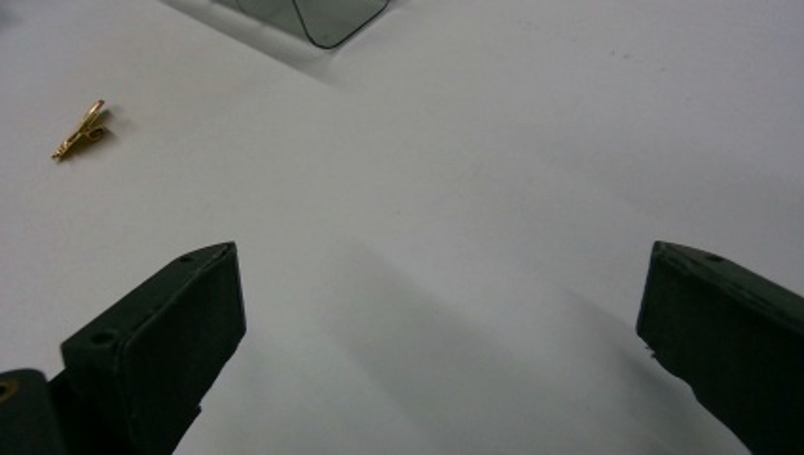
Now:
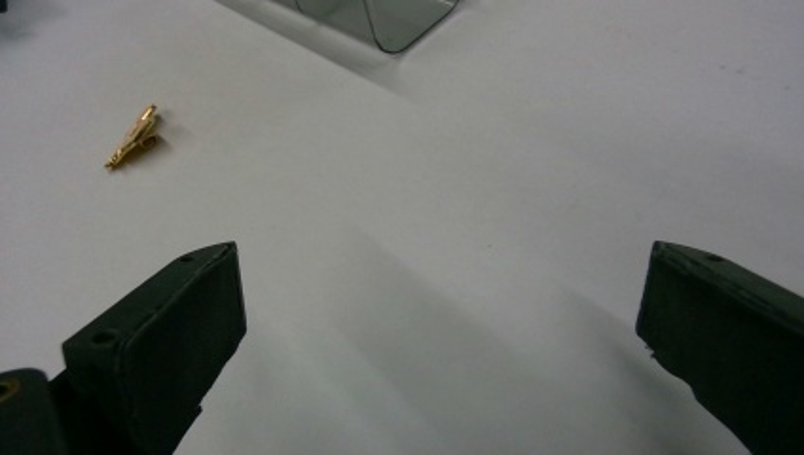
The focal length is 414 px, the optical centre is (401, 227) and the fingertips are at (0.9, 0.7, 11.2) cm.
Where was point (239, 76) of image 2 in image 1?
[186, 72]
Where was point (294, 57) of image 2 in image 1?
[238, 55]
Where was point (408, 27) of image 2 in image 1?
[342, 25]
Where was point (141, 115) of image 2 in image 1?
[89, 109]
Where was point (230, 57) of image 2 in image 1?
[178, 55]
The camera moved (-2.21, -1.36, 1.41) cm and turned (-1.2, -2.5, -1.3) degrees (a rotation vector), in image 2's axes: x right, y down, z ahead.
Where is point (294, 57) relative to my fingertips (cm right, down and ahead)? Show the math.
Same point in image 1: (238, 55)
Lens distortion: small
Corrected for the turn = (238, 55) rotated by (1.2, 2.5, 1.3) degrees = (261, 44)
Disparity in x = 261 − 294 = -33 px
Pixels from centre = 261 − 401 = -140 px
Depth = (focal length × move right − pixels from centre × move ahead) / disparity = (414 × (-2.21) − (-140) × 1.41) / (-33) = (-914.94 − (-197.4)) / (-33) = -717.54 / (-33) = 21.7 cm
Right of the camera = (x − centre x) × depth / focal length = (294 − 401) × 21.7 / 414 = -5.6 cm
Down from the camera = (y − centre y) × depth / focal length = (57 − 227) × 21.7 / 414 = -8.9 cm
From the fingertips = (right, down, depth) − fingertips = (-5.6, -8.9, 21.7) − (0.9, 0.7, 11.2) = (-6.5, -9.6, 10.5) cm
Between the fingers? no
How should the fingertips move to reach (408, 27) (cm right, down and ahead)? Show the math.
Same point in image 1: (342, 25)
Lens distortion: small
Corrected for the turn = (342, 25) rotated by (1.2, 2.5, 1.3) degrees = (365, 14)
Disparity in x = 365 − 408 = -43 px
Pixels from centre = 365 − 401 = -36 px
Depth = (focal length × move right − pixels from centre × move ahead) / disparity = (414 × (-2.21) − (-36) × 1.41) / (-43) = (-914.94 − (-50.76)) / (-43) = -864.18 / (-43) = 20.1 cm
Right of the camera = (x − centre x) × depth / focal length = (408 − 401) × 20.1 / 414 = 0.3 cm
Down from the camera = (y − centre y) × depth / focal length = (27 − 227) × 20.1 / 414 = -9.7 cm
From the fingertips = (right, down, depth) − fingertips = (0.3, -9.7, 20.1) − (0.9, 0.7, 11.2) = (-0.6, -10.4, 8.9) cm
Between the fingers? no
